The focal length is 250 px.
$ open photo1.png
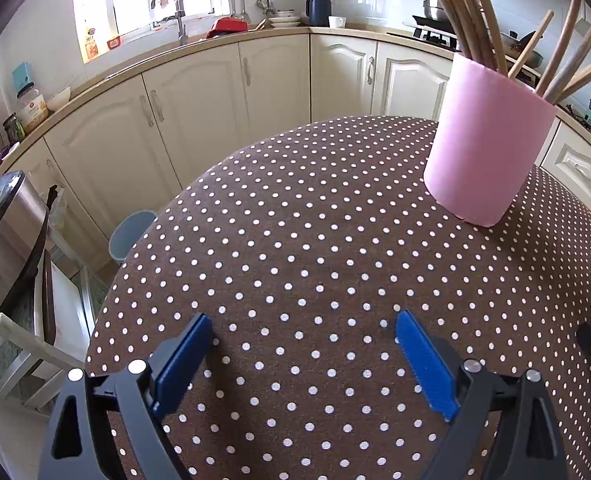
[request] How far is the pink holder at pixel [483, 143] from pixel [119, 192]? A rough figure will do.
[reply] Approx. 1.10 metres
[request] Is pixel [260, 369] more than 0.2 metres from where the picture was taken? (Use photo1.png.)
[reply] No
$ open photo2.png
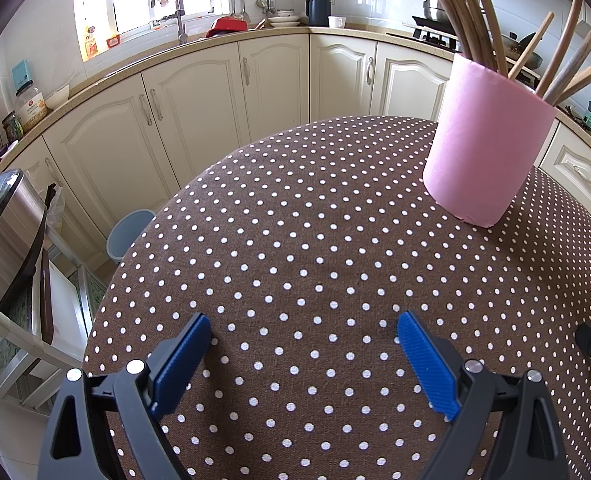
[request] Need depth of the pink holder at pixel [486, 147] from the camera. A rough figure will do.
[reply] Approx. 0.11 metres
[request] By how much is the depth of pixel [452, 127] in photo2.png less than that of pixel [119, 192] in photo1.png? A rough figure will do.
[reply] 0.68 metres
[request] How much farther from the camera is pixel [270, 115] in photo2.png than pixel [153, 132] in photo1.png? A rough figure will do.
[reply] 0.38 metres
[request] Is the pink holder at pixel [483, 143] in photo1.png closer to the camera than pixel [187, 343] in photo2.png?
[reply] No
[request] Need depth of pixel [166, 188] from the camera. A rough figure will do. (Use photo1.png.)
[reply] Approx. 0.99 metres
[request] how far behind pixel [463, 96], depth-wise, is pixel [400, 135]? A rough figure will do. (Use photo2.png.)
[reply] Approx. 0.12 metres
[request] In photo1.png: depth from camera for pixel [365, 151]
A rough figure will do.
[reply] Approx. 0.20 metres
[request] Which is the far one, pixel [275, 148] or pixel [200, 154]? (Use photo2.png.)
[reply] Pixel [200, 154]
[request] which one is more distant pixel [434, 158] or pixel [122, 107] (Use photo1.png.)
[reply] Pixel [122, 107]
